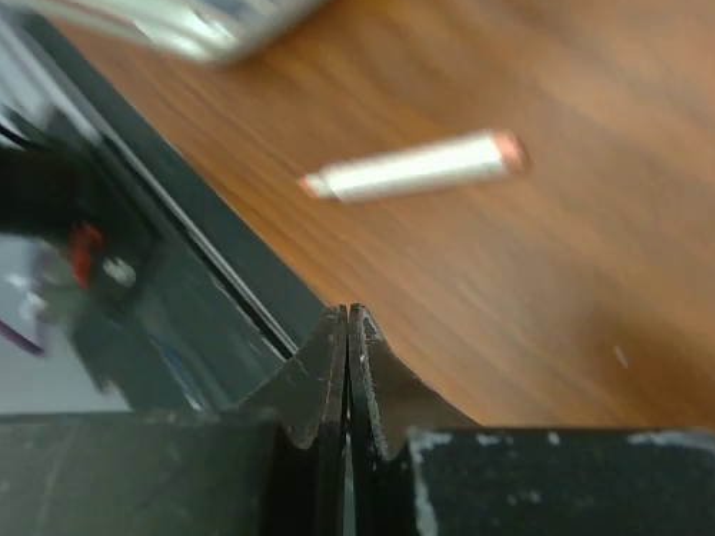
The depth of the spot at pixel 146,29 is 29 centimeters.
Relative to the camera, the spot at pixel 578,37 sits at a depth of 22 centimeters.
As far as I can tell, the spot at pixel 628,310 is 20 centimeters from the camera.
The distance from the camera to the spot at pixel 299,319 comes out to 29 centimeters.
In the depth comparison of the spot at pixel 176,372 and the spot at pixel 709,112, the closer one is the spot at pixel 709,112.
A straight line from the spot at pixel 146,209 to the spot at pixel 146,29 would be 12 centimeters long.
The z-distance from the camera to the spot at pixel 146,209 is 37 centimeters.
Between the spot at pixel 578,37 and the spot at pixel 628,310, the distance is 11 centimeters.
